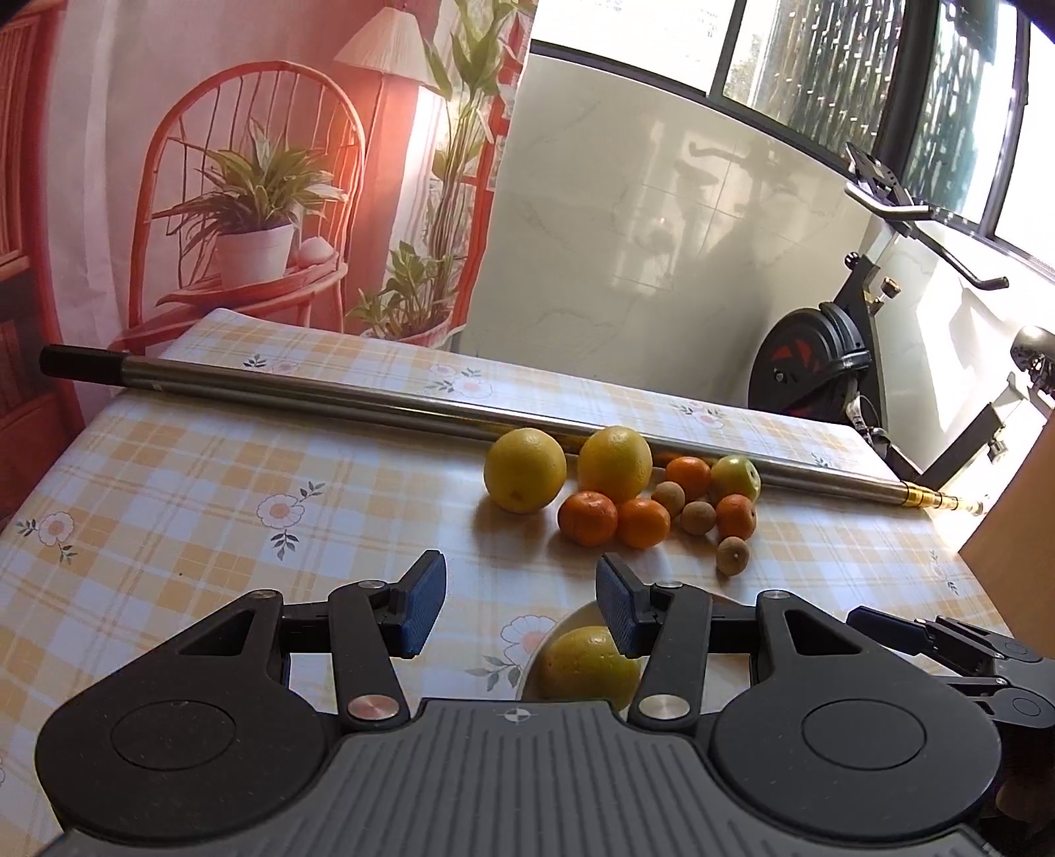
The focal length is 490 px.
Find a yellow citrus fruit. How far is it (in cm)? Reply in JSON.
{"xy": [525, 468], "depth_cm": 31.3}
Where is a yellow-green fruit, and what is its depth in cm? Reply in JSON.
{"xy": [584, 664], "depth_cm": 19.5}
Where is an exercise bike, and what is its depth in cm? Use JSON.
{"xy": [818, 367], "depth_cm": 114.9}
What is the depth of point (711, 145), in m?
1.180
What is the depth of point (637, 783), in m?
0.046
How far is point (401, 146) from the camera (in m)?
0.755
